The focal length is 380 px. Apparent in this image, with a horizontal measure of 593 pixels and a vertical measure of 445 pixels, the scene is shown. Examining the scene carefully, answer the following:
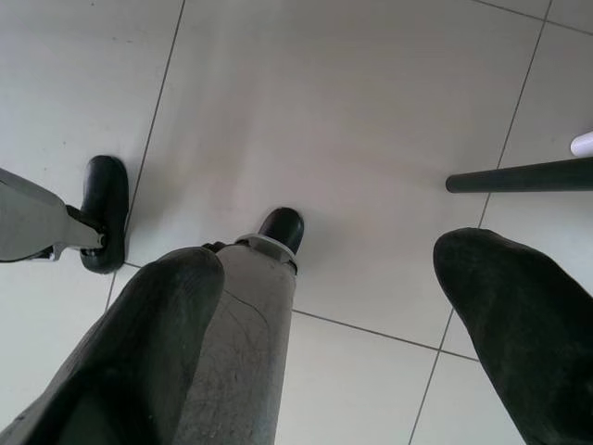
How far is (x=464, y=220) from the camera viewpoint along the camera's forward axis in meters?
0.618

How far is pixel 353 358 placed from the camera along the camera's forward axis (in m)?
0.642

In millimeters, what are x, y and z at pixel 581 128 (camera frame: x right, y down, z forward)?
(467, -140, 605)

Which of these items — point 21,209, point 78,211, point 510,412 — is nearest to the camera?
point 510,412

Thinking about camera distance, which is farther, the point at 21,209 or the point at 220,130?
the point at 220,130

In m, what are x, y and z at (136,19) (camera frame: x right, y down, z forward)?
(-0.266, -0.322, 0.609)

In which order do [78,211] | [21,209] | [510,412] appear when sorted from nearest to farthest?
[510,412] < [21,209] < [78,211]

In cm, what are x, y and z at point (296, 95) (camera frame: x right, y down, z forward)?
(-0.2, -19.4, 60.8)

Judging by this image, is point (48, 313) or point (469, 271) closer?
point (469, 271)

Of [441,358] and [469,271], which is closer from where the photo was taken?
[469,271]

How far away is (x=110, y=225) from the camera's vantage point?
608 millimetres

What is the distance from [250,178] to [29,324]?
0.463 meters

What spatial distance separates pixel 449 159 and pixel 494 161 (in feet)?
0.238

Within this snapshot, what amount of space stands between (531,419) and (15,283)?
789 millimetres

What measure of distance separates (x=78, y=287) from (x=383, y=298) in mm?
528

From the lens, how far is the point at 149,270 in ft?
0.265

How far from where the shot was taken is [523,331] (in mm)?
67

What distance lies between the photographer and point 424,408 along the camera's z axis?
65.0 centimetres

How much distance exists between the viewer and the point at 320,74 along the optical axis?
0.606 meters

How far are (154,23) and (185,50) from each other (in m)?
0.068

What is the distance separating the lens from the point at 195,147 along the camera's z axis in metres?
0.617

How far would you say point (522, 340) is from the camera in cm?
6.8

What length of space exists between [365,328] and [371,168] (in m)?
0.272
